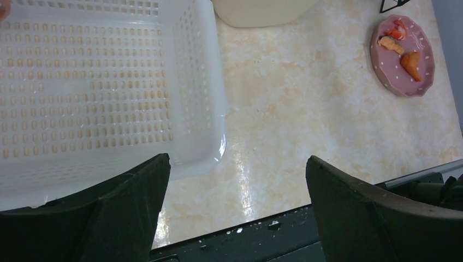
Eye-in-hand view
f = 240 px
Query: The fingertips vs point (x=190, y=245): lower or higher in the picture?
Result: higher
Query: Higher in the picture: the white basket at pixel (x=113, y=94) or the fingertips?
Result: the white basket at pixel (x=113, y=94)
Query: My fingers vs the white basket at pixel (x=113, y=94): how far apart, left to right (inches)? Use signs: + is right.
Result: -6.6
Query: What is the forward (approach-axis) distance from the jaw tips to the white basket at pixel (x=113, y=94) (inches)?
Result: 6.5
